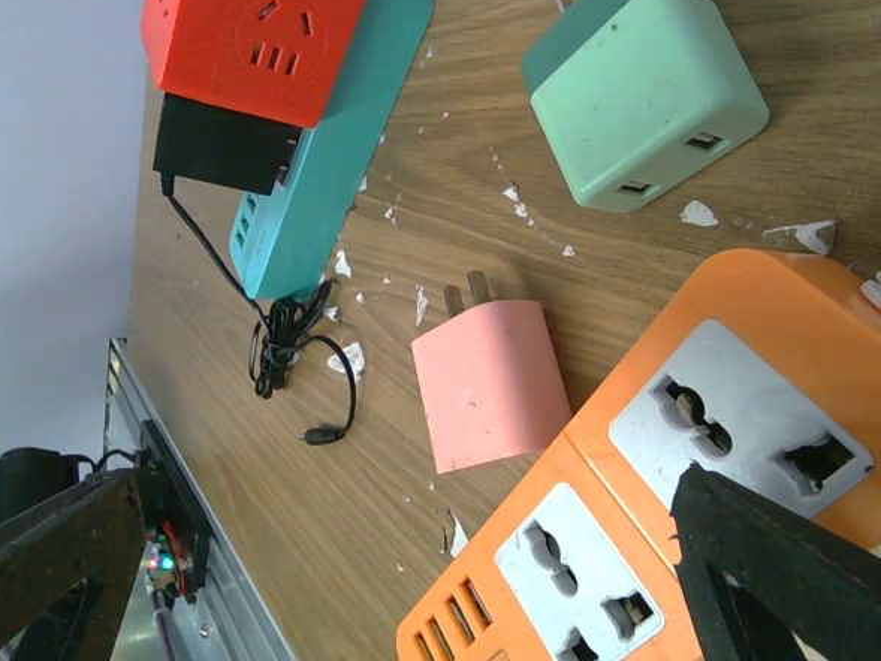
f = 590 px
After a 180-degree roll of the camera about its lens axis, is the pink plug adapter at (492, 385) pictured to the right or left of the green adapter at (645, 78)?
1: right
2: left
1
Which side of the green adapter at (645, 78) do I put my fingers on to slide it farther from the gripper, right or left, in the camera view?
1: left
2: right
1
